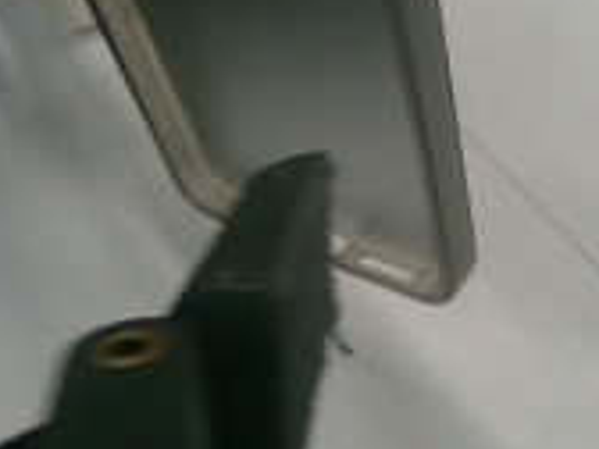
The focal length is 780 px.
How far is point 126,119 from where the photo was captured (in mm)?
287

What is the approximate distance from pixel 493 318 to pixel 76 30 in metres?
0.21

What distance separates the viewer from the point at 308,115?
0.529 ft

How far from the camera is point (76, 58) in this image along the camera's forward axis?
31.1 cm

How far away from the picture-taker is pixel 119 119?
0.29 m

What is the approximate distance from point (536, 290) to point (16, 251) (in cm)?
16.9

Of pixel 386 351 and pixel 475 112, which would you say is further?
pixel 475 112

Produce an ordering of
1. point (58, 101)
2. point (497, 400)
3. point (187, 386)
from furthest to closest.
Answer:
point (58, 101) → point (497, 400) → point (187, 386)

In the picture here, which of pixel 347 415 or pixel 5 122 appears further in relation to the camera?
pixel 5 122

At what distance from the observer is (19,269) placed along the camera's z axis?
26.8cm

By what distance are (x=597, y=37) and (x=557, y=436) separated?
131mm

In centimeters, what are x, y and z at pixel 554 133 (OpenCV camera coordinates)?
(7.9, -2.8, 22.9)

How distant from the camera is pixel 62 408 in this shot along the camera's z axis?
2.57 inches

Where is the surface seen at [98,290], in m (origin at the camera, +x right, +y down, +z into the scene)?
(-0.060, 0.020, 0.254)

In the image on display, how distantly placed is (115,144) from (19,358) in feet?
0.26

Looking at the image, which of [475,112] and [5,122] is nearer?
[475,112]

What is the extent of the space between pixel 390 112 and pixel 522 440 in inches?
3.83

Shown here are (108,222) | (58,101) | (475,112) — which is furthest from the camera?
(58,101)

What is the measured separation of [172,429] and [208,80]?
0.13 meters

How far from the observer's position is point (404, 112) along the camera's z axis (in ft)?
0.45

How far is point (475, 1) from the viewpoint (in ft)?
0.87

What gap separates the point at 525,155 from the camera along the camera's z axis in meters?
0.23

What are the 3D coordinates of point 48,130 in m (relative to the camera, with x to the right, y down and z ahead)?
(-0.089, -0.035, 0.296)
